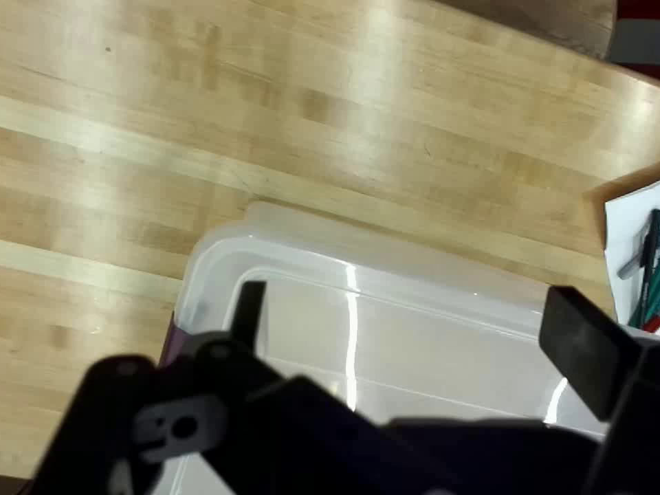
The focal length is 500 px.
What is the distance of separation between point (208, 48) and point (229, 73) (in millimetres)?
26

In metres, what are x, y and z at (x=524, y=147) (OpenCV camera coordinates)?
(0.185, -0.096, 0.488)

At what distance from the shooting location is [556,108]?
1.569 ft

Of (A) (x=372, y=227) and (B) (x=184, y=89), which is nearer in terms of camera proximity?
(B) (x=184, y=89)

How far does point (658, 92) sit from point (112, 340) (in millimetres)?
585

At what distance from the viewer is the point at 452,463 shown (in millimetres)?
84

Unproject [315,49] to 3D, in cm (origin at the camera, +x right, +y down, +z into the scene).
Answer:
(-1.3, -17.0, 43.1)

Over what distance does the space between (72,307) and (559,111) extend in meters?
0.505

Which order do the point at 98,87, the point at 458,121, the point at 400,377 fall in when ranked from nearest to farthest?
the point at 400,377
the point at 98,87
the point at 458,121

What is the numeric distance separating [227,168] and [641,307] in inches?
18.56

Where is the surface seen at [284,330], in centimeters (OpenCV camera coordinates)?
(-3.1, 5.7, 34.9)

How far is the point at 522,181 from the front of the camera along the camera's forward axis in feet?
1.644

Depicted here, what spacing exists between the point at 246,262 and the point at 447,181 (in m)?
0.246

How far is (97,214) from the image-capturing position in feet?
1.505

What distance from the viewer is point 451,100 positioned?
0.462 meters

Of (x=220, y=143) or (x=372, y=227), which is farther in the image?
(x=372, y=227)

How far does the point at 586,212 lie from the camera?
523 mm

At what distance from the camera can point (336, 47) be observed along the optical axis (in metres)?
0.433

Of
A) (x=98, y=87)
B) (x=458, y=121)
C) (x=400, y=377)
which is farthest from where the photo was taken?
(x=458, y=121)

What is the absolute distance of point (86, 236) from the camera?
0.466m

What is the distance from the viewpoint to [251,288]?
0.148m

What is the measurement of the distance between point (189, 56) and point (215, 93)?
36 mm
